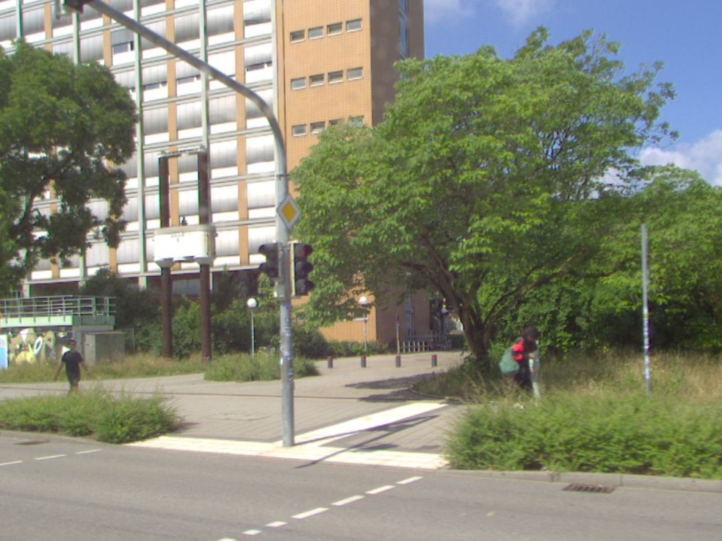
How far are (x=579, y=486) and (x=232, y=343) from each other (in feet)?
110

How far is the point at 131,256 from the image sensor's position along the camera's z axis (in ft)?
213

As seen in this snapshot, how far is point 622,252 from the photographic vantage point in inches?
627

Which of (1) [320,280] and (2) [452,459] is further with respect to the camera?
(1) [320,280]

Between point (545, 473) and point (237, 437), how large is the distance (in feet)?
19.3

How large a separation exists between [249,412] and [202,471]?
250 inches

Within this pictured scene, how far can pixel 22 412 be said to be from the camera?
14.3 metres

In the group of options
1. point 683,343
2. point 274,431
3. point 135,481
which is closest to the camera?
point 135,481

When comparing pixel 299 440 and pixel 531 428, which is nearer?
pixel 531 428

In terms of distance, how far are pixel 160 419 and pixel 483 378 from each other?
9166mm

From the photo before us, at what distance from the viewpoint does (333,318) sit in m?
15.9

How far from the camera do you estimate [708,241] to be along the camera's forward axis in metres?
17.0

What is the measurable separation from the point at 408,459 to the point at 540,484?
7.32ft

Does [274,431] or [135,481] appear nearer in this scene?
[135,481]

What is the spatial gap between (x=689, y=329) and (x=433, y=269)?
905 centimetres

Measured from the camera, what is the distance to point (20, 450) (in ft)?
38.7

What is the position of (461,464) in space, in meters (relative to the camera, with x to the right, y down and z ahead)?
(1.30, 2.39, 9.13)

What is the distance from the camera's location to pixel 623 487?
7.94 m

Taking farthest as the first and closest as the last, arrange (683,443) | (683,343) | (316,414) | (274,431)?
(683,343)
(316,414)
(274,431)
(683,443)

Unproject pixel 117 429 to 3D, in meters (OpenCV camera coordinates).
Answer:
(-4.33, 2.69, 12.47)

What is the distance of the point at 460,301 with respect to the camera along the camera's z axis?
20368 mm

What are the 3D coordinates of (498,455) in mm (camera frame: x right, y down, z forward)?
(1741, 2253, 9005)

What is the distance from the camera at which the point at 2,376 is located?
95.9ft
